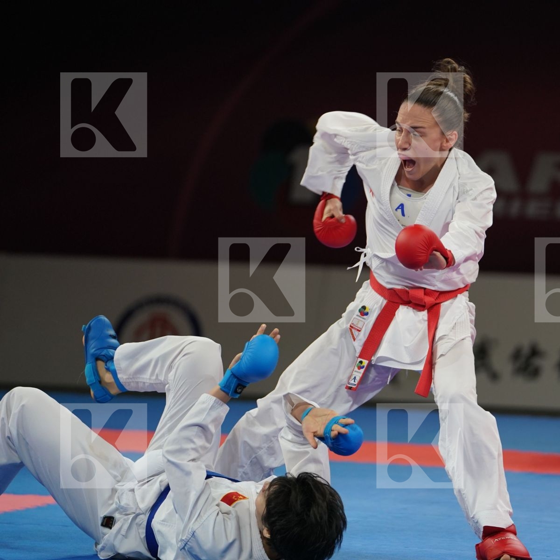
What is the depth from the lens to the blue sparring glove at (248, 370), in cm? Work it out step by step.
Edge pixels: (273, 338), (230, 398)
Actual size across the view ≈ 19.8 cm
Size in pixels = sqrt((273 - 230)^2 + (398 - 338)^2) = 74 px
Focal length ≈ 4250 px
Depth = focal length * actual size / size in pixels = 4250 * 19.8 / 74 = 1137.2 cm
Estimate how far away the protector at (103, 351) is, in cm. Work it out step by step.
Edge pixels: (96, 316), (108, 401)
Actual size across the view ≈ 23.9 cm
Size in pixels = sqrt((108 - 96)^2 + (401 - 316)^2) = 86 px
Depth = focal length * actual size / size in pixels = 4250 * 23.9 / 86 = 1181.1 cm
